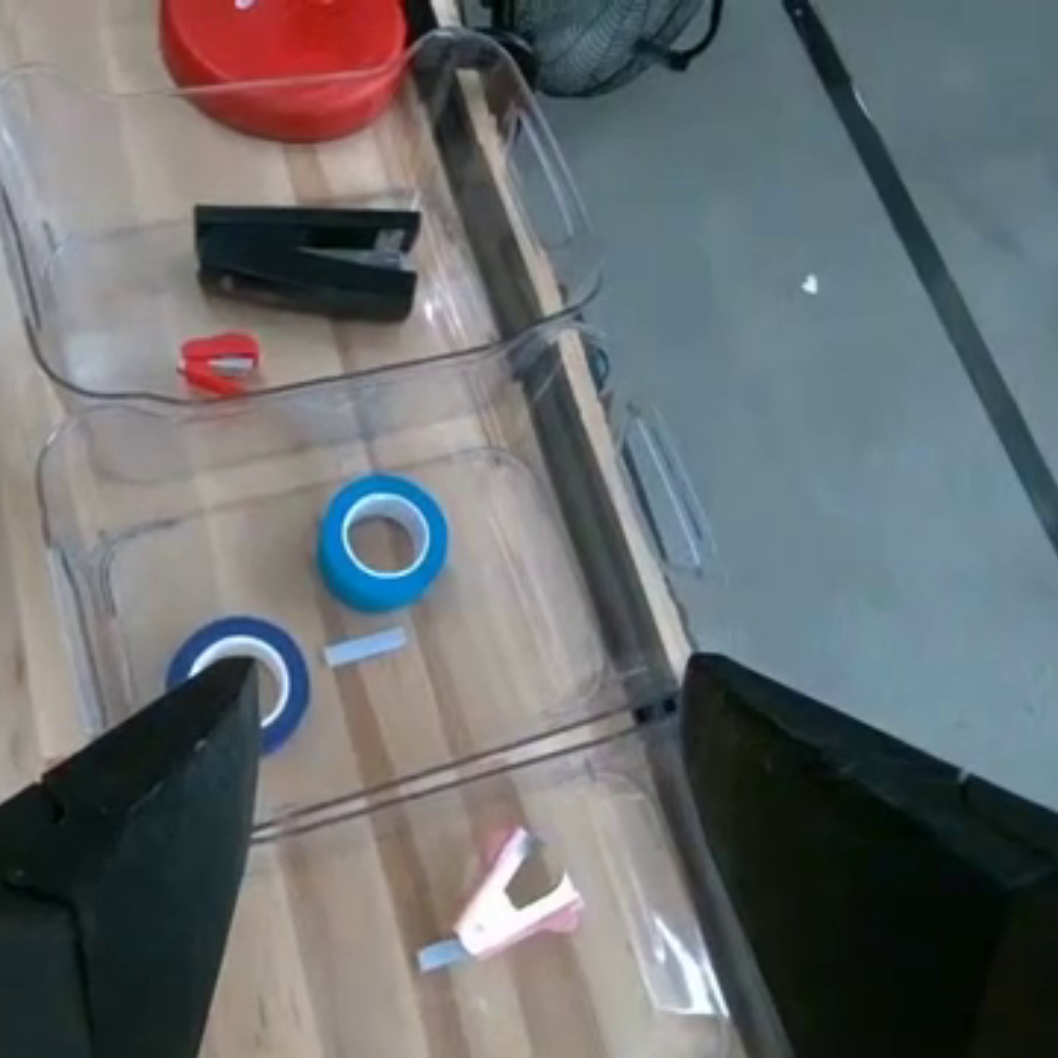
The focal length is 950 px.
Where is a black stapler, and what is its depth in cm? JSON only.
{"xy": [295, 260], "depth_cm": 49.4}
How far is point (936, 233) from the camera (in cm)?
189.8
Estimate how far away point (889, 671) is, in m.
1.517
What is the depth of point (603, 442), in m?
0.504
